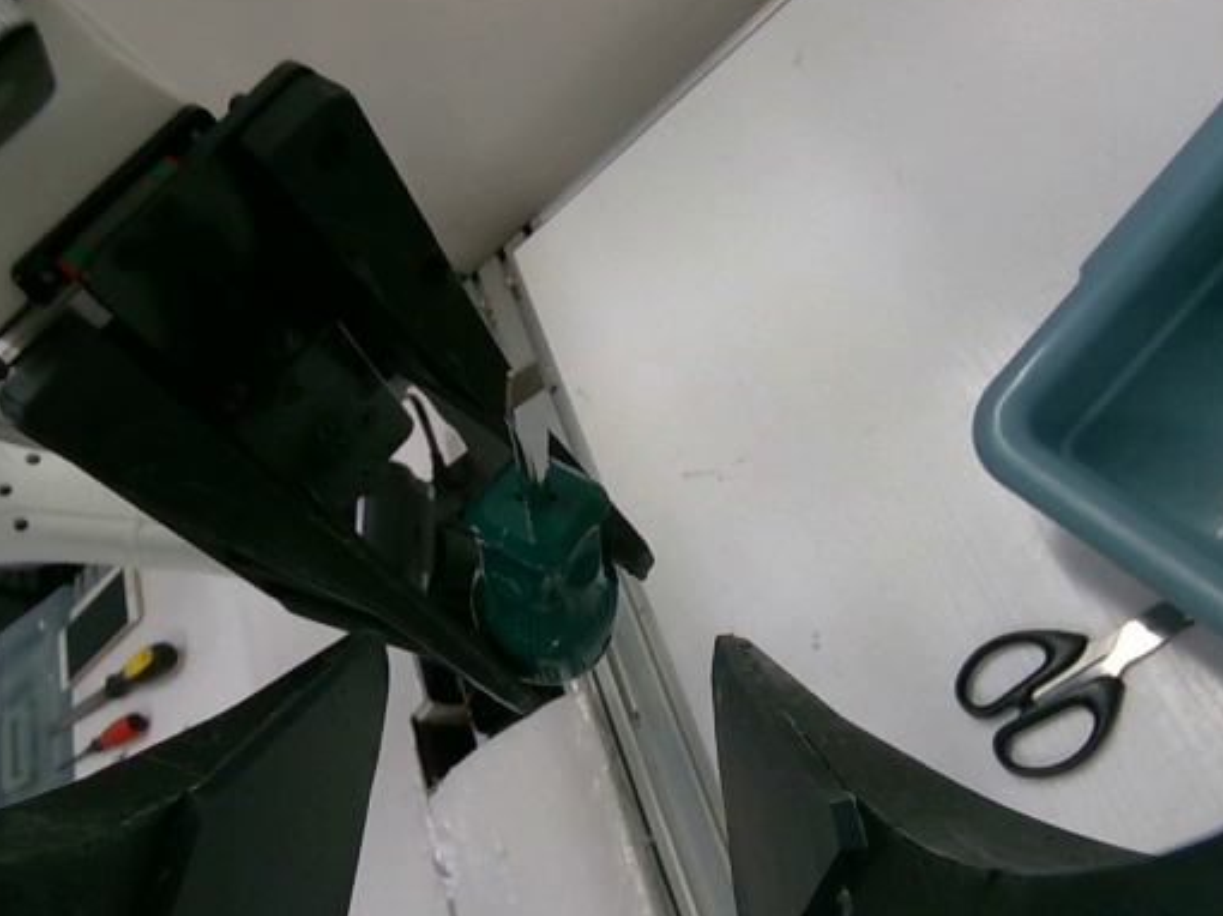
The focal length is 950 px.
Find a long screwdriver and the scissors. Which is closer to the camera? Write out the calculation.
Long screwdriver: pixel (154, 660), depth ≈ 87.0 cm
Scissors: pixel (1080, 672), depth ≈ 40.8 cm
Compare the depths: 40.8 < 87.0
Answer: scissors
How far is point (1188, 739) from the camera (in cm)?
38.0
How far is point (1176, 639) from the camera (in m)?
0.39
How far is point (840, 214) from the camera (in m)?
0.55
